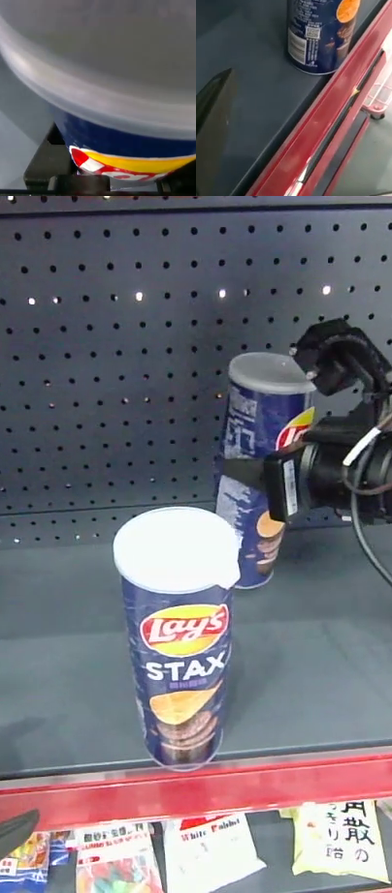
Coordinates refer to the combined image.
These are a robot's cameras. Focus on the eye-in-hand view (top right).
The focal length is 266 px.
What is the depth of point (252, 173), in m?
0.207
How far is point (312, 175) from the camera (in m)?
0.625
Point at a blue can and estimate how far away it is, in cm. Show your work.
Pixel: (325, 6)
Endpoints: (287, 8), (358, 8)
Apparent span = 358 − 287 = 71 px
Real span ≈ 6.1 cm
Distance = focal length × real span ÷ apparent span = 266 × 6.1 ÷ 71 = 22.9 cm
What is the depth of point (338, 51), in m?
0.254
